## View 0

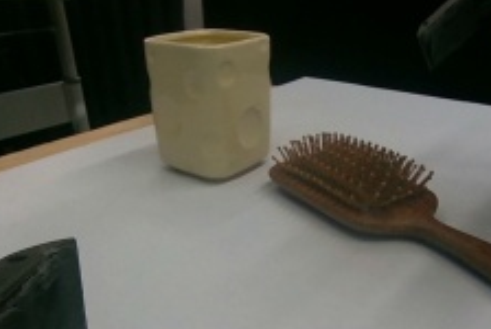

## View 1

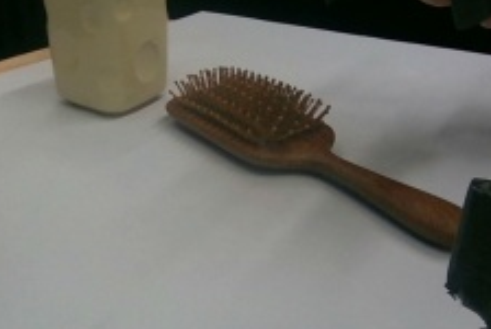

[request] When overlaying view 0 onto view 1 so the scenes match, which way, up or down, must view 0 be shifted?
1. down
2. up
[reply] 2
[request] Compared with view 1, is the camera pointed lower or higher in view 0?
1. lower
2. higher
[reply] 2
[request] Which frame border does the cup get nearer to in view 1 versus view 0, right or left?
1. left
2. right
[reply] 1
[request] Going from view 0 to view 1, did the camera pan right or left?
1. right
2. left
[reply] 1
